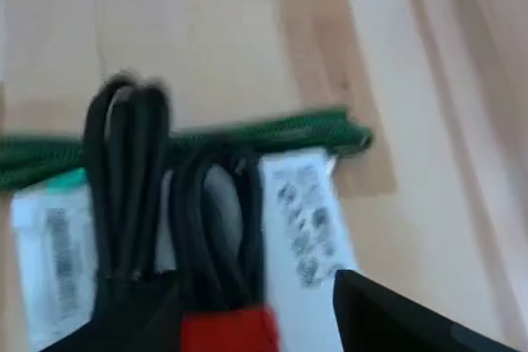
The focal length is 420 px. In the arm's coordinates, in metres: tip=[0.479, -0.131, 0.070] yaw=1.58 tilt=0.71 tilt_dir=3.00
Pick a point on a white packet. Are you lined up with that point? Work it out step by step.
White packet: pixel (306, 233)
Spot straight below the gripper: (255, 297)
Gap right in the picture ~ 0.023 m
Gap up in the picture ~ 0.027 m
Picture right, in the arm's axes = (cos(yaw), sin(yaw)) = (cos(1.58), sin(1.58)) = (-0.009, 1.000)
Picture up, in the arm's axes = (-sin(yaw), cos(yaw)) = (-1.000, -0.009)
Move = gap right * picture right + gap up * picture up = 0.023 * (-0.009, 1.000) + 0.027 * (-1.000, -0.009) = (-0.027, 0.023) m
New position = tip + move = (0.479, -0.131) + (-0.027, 0.023) = (0.452, -0.108) m
Length of the move = sqrt((-0.027)**2 + 0.023**2) = 0.035 m
Lined up (within 0.02 m)? 0.035 >= 0.02, so no
